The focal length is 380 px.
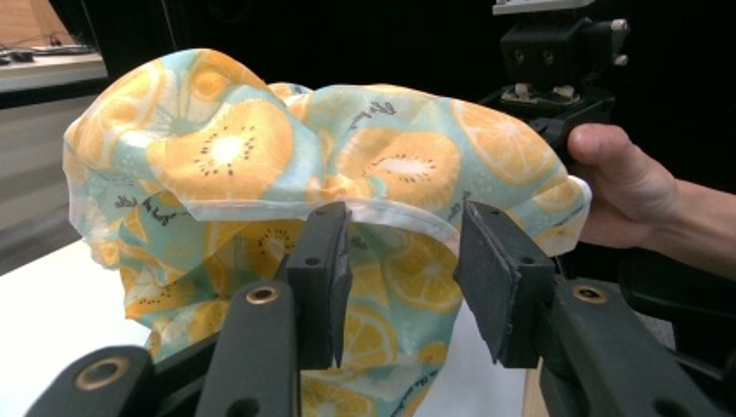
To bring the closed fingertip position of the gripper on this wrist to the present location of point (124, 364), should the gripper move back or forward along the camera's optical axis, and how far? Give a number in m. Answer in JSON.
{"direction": "back", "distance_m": 0.059}

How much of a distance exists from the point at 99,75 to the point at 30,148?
465 millimetres

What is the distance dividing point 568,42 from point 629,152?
70 millimetres

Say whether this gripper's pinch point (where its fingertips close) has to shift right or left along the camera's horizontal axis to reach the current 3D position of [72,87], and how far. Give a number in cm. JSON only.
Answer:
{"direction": "left", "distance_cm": 82.8}

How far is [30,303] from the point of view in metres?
0.37

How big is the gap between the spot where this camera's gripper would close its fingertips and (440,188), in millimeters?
19

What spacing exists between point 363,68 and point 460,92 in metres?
0.33

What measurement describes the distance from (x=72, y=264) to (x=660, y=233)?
1.868 feet

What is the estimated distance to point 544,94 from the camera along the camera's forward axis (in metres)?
0.23

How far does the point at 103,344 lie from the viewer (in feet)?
1.08

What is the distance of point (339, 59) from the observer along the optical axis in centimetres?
125.3

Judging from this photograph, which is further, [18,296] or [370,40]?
[370,40]

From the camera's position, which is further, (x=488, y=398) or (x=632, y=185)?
(x=488, y=398)

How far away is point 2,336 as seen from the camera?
335 millimetres

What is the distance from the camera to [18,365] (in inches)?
12.13

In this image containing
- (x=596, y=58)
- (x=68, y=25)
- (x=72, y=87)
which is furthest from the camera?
(x=68, y=25)

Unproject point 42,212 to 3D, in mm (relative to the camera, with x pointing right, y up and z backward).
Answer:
(-1219, -14, -1396)

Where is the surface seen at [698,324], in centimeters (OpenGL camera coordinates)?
(28.4, -9.9, -32.2)

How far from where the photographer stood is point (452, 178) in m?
0.12

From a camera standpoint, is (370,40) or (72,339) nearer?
(72,339)

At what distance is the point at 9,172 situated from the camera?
127.6cm

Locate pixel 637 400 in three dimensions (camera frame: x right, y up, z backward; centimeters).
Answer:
(3.1, -2.2, -4.4)

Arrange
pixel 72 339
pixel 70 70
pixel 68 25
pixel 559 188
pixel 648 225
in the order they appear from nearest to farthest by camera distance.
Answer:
1. pixel 559 188
2. pixel 648 225
3. pixel 72 339
4. pixel 70 70
5. pixel 68 25

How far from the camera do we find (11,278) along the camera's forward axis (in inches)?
15.82

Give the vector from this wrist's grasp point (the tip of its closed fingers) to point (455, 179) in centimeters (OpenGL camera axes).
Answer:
(1.8, 1.7, -0.6)

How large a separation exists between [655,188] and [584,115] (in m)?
0.07

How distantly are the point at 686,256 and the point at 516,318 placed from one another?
0.963ft
